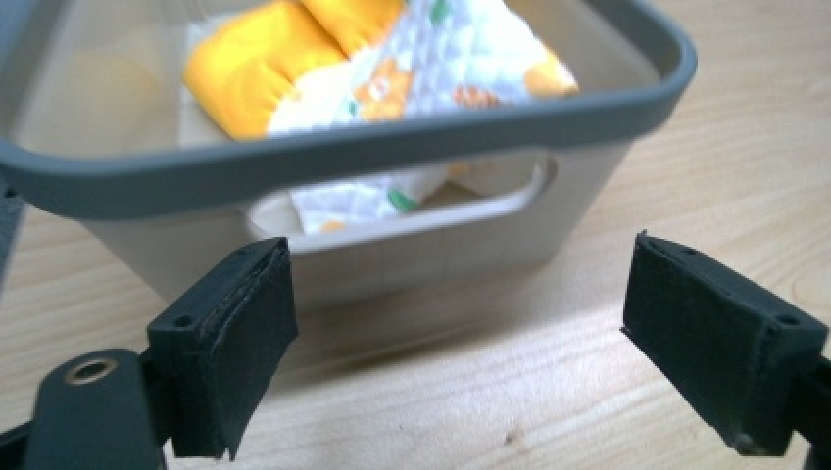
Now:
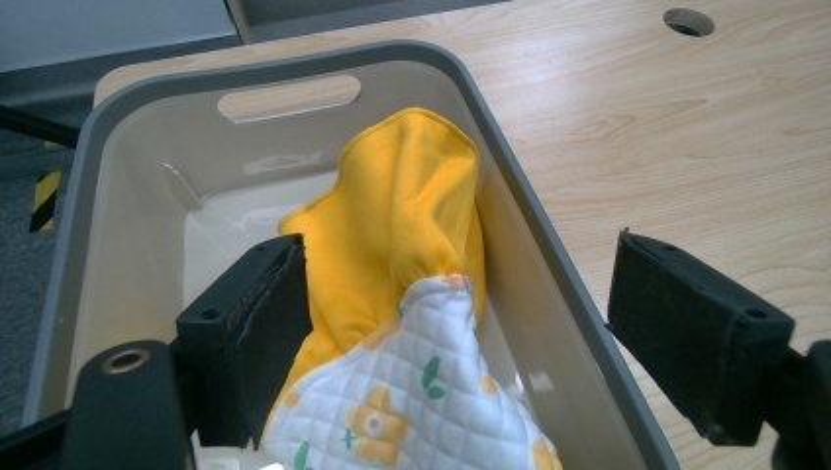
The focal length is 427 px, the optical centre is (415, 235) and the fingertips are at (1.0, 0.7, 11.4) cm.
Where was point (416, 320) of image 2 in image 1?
out of view
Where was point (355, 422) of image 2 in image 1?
[361, 94]
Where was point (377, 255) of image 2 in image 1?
out of view
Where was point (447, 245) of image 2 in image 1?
out of view
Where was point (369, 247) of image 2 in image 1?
out of view
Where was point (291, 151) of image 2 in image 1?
out of view
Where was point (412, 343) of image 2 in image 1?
[419, 12]
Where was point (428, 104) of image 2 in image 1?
out of view
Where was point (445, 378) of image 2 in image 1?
[452, 8]
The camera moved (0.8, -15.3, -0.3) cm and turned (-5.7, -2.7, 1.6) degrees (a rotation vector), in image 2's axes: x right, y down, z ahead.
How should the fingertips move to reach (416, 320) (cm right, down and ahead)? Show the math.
Match in image 1: out of view, so can't triangulate
Depth by eye ≈ 16.3 cm
Right of the camera = (x - centre x) · depth / focal length = (416 - 415) · 16.3 / 427 = 0.0 cm
Down from the camera = (y - centre y) · depth / focal length = (320 - 235) · 16.3 / 427 = 3.2 cm
Offset = (right, down, depth) - fingertips = (0.0, 3.2, 16.3) - (1.0, 0.7, 11.4) = (-1.0, 2.5, 4.9) cm
Between the fingers? no
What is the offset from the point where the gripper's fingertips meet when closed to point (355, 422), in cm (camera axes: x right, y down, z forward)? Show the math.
Match in image 1: (361, 94)
Lens distortion: small
Without the rotation = (361, 94) rotated by (5.7, 2.7, -1.6) degrees = (375, 47)
Disparity in y = 47 - 422 = -375 px
Pixels from centre = 47 - 235 = -188 px
Depth = (focal length · move down - pixels from centre · move ahead) / disparity = (427 · (-15.3) - (-188) · (-0.3)) / (-375) = (-6533.1 - 56.4) / (-375) = -6589.5 / (-375) = 17.6 cm
Right of the camera = (x - centre x) · depth / focal length = (355 - 415) · 17.6 / 427 = -2.5 cm
Down from the camera = (y - centre y) · depth / focal length = (422 - 235) · 17.6 / 427 = 7.7 cm
Offset = (right, down, depth) - fingertips = (-2.5, 7.7, 17.6) - (1.0, 0.7, 11.4) = (-3.5, 7.0, 6.2) cm
Between the fingers? no
